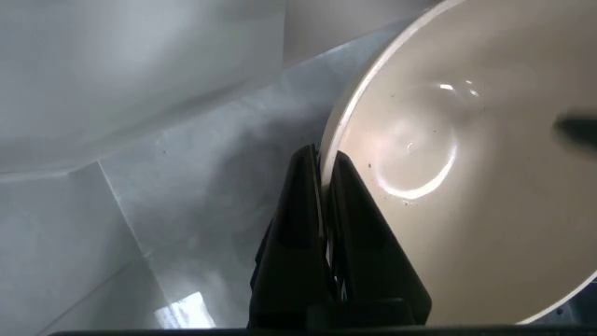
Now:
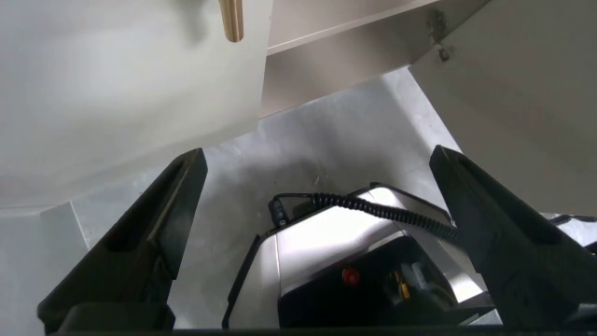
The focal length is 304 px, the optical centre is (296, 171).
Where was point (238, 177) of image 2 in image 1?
[262, 133]
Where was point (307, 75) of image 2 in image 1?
[335, 14]
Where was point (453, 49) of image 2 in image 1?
out of view
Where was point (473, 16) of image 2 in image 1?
out of view
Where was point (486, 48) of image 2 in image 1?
out of view
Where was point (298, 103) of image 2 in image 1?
[325, 48]
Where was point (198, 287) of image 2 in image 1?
[227, 244]
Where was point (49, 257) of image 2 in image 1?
[83, 216]
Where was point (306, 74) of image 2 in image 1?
[334, 13]
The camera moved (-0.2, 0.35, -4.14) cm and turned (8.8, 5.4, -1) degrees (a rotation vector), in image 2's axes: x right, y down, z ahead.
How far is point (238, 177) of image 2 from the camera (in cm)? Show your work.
Same point in image 1: (262, 133)
Lens distortion: small
With the camera's turn undone = (262, 133) rotated by (-8.8, -5.4, 1) degrees = (233, 179)
Disparity in x = 233 - 238 = -5 px, too small to triangulate
Depth by eye ≈ 69.8 cm
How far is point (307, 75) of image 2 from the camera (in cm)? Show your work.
Same point in image 1: (335, 14)
Lens distortion: small
With the camera's turn undone = (335, 14) rotated by (-8.8, -5.4, 1) degrees = (307, 71)
Disparity in y = 71 - 75 = -4 px, too small to triangulate
Depth by eye ≈ 61.8 cm
